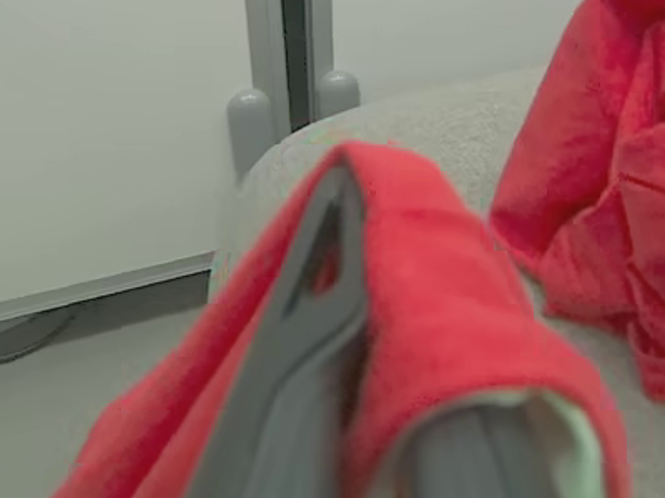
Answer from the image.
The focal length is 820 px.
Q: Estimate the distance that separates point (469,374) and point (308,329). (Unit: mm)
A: 17 mm.
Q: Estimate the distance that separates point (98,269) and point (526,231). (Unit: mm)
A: 539 mm.
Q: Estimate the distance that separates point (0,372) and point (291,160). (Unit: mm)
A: 495 mm.
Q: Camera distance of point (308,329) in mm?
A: 78 mm.
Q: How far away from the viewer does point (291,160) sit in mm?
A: 430 mm.
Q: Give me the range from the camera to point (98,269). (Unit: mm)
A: 761 mm.
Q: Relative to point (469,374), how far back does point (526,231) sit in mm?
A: 237 mm.
